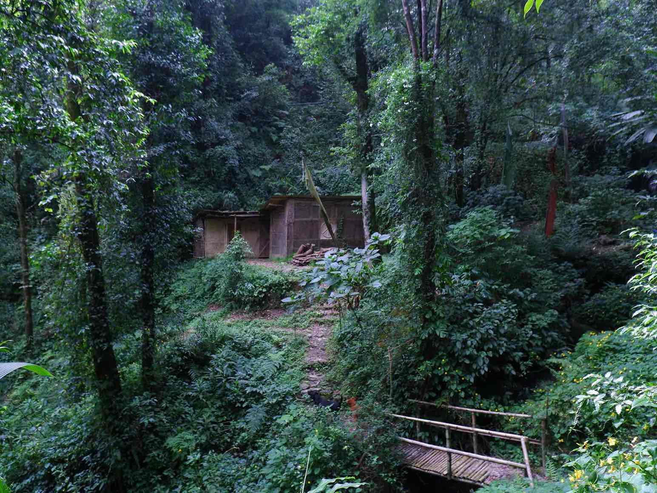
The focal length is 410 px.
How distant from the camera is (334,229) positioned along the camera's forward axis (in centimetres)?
1852

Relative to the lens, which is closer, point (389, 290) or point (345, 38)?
point (389, 290)

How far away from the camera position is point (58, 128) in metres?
5.88

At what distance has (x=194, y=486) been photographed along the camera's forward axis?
6.28 meters

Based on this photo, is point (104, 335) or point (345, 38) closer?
point (104, 335)

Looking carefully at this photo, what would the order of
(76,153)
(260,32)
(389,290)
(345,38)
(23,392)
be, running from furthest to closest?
(260,32) → (345,38) → (23,392) → (389,290) → (76,153)

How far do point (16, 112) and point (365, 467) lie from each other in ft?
22.5

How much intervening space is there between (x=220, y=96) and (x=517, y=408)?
2186 centimetres

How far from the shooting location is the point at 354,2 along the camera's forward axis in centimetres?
1273

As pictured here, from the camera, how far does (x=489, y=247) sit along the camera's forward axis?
907 cm

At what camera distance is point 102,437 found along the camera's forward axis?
6945 millimetres

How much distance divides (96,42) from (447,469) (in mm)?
8555

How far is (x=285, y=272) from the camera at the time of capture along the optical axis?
14.6 metres

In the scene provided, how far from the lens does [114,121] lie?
6.98 meters

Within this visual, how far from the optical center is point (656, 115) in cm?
661

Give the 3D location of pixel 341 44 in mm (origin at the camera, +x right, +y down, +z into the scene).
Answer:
(434, -6643, 13539)

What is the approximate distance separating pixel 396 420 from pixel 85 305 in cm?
566

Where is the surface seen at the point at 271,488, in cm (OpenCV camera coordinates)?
(-78, 335, 571)

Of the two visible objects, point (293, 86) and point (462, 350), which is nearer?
point (462, 350)

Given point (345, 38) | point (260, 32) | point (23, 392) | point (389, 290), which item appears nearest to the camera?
point (389, 290)

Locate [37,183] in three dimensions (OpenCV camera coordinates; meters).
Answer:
(-5.00, -1.08, 7.06)

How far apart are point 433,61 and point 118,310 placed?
770 cm

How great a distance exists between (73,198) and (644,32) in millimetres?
12683
